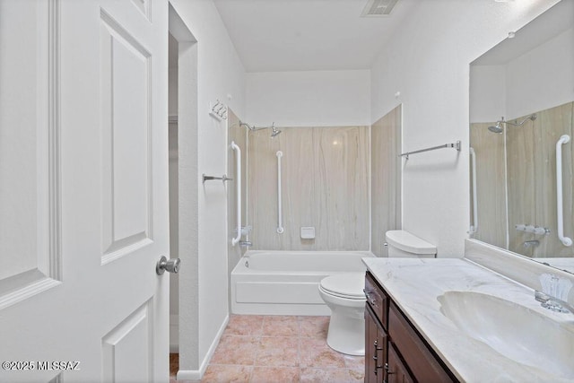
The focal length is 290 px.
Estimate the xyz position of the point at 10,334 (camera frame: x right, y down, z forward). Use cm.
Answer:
(-40, 21, 42)

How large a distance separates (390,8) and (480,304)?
2122 millimetres

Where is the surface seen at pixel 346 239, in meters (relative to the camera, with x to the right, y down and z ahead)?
(0.72, 0.58, 3.45)

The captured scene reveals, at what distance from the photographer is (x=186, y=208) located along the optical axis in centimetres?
174

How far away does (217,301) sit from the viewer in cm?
221

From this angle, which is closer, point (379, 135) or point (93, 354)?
point (93, 354)

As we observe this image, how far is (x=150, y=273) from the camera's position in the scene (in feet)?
2.73

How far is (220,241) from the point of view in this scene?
2.24 metres

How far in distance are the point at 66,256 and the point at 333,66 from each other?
333 cm

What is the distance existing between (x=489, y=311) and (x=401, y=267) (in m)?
0.39

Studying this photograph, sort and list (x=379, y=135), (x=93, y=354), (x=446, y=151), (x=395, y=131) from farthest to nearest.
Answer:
(x=379, y=135) > (x=395, y=131) > (x=446, y=151) > (x=93, y=354)

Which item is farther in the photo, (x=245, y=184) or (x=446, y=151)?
(x=245, y=184)

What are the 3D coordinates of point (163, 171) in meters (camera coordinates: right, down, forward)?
(-0.40, -0.06, 0.93)

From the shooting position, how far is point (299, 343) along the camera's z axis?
86.6 inches

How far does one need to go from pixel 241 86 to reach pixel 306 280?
2173 millimetres

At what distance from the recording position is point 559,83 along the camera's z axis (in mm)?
1003

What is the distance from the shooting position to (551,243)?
1.04 m

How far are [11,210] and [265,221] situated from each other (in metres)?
3.08

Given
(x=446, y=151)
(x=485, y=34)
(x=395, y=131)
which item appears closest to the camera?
(x=485, y=34)

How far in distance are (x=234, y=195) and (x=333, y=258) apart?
1.38 metres

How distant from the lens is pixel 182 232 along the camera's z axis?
68.8 inches

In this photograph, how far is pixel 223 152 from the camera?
2318 mm

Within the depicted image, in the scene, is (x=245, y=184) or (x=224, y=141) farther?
(x=245, y=184)
